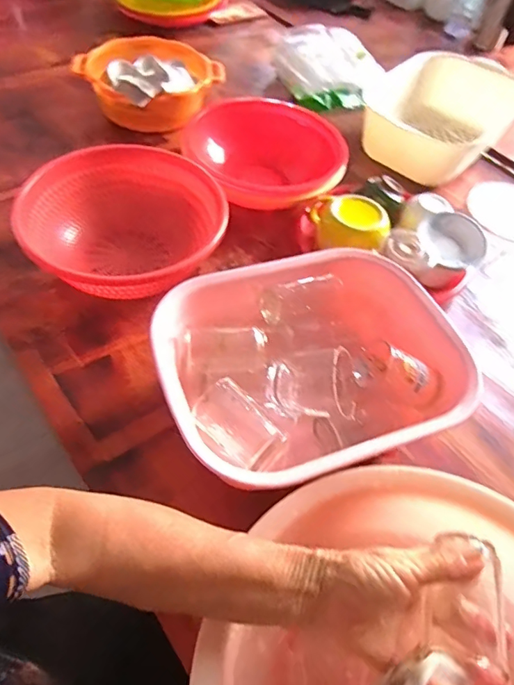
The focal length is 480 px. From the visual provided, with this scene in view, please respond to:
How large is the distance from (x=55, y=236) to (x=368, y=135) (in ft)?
1.87

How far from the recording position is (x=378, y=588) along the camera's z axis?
12.40 inches

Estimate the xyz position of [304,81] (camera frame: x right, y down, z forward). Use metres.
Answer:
(0.094, -0.524, 0.961)

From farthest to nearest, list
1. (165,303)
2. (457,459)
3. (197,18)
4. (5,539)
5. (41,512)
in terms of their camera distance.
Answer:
(197,18), (457,459), (165,303), (41,512), (5,539)

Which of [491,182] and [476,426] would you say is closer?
[476,426]

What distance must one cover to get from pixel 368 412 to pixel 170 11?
1.10m

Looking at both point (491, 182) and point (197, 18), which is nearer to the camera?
point (491, 182)

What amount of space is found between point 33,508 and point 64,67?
35.97 inches

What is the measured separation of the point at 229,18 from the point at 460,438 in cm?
112.8

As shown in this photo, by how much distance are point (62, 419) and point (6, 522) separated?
0.838ft

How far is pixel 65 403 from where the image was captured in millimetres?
536

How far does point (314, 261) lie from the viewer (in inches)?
21.43

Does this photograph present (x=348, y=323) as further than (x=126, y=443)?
Yes

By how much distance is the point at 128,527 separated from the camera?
309 millimetres

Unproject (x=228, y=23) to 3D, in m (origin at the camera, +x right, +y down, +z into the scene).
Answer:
(-0.072, -0.779, 1.159)

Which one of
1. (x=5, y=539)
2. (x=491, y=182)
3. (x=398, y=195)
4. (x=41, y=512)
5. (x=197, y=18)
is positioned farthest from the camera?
(x=197, y=18)

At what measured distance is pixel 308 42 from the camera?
97.1 centimetres

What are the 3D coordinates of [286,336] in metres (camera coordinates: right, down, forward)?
(0.033, -0.007, 0.555)

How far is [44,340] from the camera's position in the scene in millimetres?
576

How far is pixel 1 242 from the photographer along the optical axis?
67.2 centimetres

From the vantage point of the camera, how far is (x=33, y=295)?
61.0cm

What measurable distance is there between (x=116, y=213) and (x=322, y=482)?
512 millimetres

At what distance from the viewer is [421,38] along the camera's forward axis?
4.111 ft
